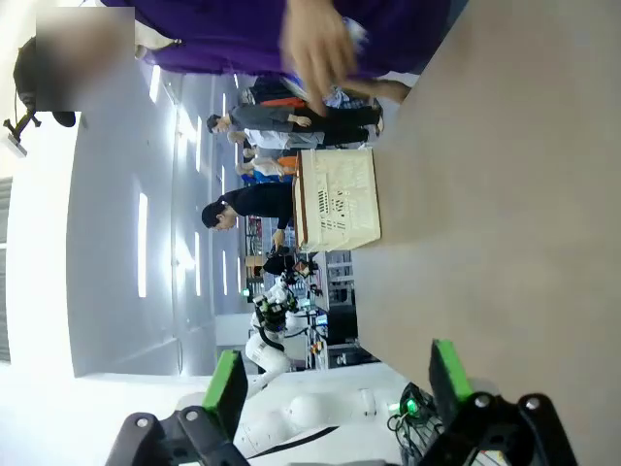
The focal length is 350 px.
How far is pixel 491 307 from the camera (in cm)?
44.3

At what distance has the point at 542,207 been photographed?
12.51 inches

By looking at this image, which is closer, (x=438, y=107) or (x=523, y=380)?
(x=523, y=380)

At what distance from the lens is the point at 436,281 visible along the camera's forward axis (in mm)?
633

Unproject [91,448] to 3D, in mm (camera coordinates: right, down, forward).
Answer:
(-1112, 1085, 1412)

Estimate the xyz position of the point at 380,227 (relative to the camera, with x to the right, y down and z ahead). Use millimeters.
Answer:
(213, -42, 927)

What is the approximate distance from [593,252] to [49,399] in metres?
2.287

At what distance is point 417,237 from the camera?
2.328 ft

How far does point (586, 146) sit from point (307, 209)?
650 mm

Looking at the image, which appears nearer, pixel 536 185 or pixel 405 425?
pixel 536 185

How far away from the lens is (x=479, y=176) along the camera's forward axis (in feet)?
1.495

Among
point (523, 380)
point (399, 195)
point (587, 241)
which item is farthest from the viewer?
point (399, 195)

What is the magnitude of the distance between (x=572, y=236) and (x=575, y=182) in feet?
0.173

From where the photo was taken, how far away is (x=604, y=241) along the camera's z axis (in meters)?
0.226

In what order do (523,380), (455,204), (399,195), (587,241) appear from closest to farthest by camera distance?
(587,241), (523,380), (455,204), (399,195)

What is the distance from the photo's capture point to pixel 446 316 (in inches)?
23.26

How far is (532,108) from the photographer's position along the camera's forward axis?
0.303 meters

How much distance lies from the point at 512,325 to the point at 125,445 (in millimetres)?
448

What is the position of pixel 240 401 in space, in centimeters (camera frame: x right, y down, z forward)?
(-2.2, 5.7, 11.8)

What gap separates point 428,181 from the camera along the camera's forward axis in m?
0.643

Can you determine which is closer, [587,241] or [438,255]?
[587,241]

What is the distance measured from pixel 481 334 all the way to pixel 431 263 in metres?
0.208

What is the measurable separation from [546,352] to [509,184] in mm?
205
